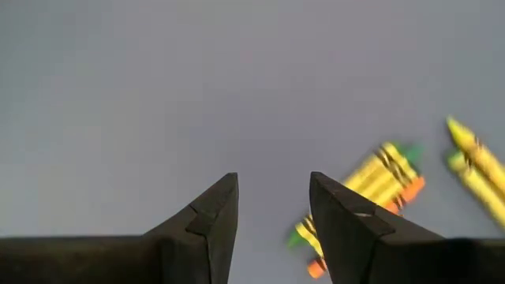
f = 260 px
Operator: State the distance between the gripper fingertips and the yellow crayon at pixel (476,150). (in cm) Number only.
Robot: 13.0
